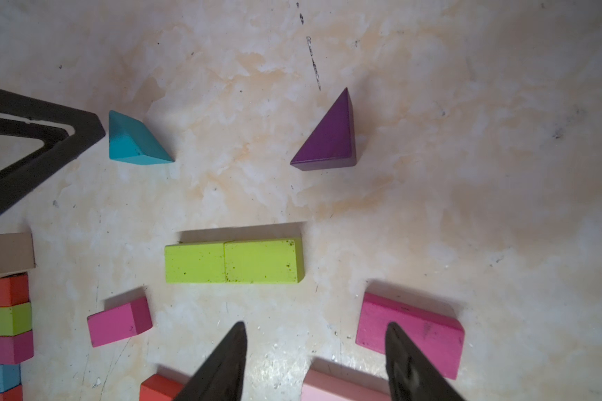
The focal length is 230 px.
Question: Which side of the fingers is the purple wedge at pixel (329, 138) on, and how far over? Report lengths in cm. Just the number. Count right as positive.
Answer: +1

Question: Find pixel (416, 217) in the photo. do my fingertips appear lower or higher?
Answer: Lower.

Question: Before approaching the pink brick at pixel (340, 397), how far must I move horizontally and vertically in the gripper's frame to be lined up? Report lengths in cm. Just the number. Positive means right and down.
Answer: +2, +9

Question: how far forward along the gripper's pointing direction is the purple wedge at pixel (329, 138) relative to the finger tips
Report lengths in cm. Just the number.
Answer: 9

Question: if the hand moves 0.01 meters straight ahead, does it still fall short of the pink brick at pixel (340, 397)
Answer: Yes.

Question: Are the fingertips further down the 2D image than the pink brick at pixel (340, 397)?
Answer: No.

